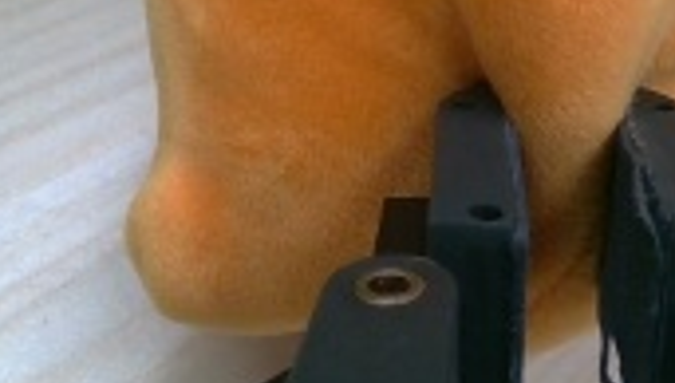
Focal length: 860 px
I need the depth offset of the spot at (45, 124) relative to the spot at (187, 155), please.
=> 2.6 inches
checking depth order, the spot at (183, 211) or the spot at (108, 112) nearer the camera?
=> The spot at (183, 211)
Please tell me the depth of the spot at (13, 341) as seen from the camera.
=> 5.7 inches
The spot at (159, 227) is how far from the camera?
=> 4.0 inches
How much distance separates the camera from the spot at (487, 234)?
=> 2.9 inches
